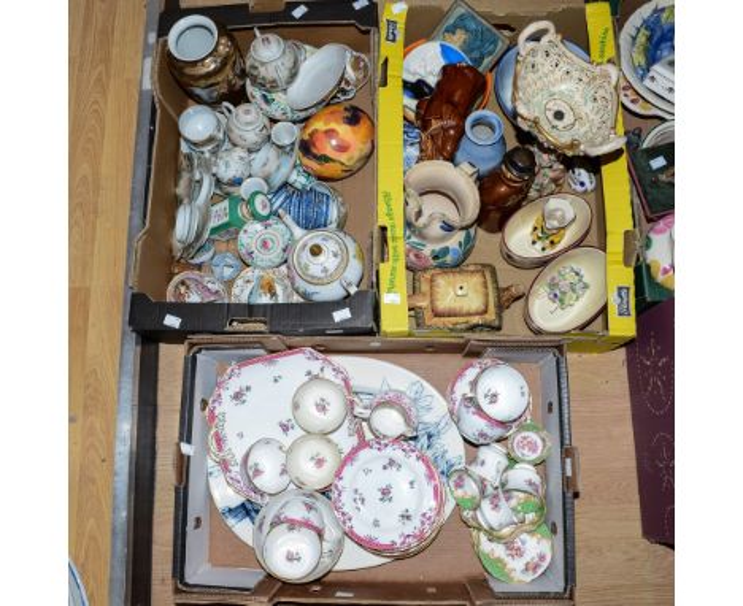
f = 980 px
- the floral patterned plate at (267, 408) range from camera (feet): 5.1
- point (370, 519) camera depth (feet): 4.7
- the small floral dish at (388, 497) distance to camera (feet): 4.7
- point (219, 61) distance from lens (feet): 5.2
